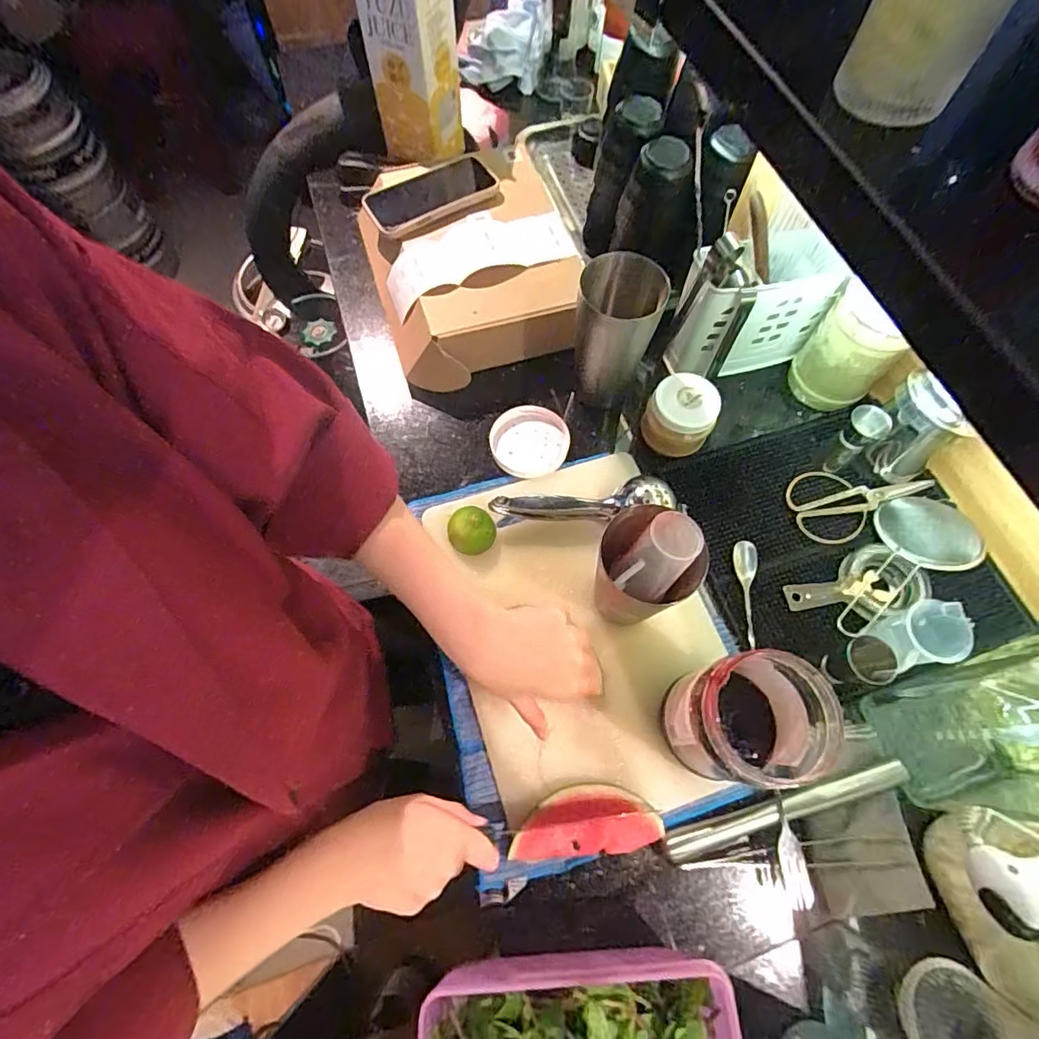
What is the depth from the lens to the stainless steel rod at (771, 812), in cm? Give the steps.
Edges: (664, 853), (907, 772)
Physical span across the view ≈ 22.1 cm
Apparent span = √((907 − 664)² + (853 − 772)²) = 256 px
Focal length ≈ 530 px
Distance = focal length × physical span ÷ apparent span = 530 × 22.1 ÷ 256 = 45.8 cm
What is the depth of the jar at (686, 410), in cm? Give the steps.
Edges: (680, 372), (680, 458)
Physical span across the view ≈ 9.6 cm
Apparent span = 458 − 372 = 86 px
Distance = focal length × physical span ÷ apparent span = 530 × 9.6 ÷ 86 = 59.2 cm
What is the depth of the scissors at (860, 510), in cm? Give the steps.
Edges: (790, 480), (927, 490)
Physical span across the view ≈ 15.4 cm
Apparent span = √((927 − 790)² + (490 − 480)²) = 137 px
Distance = focal length × physical span ÷ apparent span = 530 × 15.4 ÷ 137 = 59.6 cm
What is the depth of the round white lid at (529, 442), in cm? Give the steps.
Edges: (488, 442), (570, 442)
Physical span across the view ≈ 9.7 cm
Apparent span = 570 − 488 = 82 px
Distance = focal length × physical span ÷ apparent span = 530 × 9.7 ÷ 82 = 62.7 cm
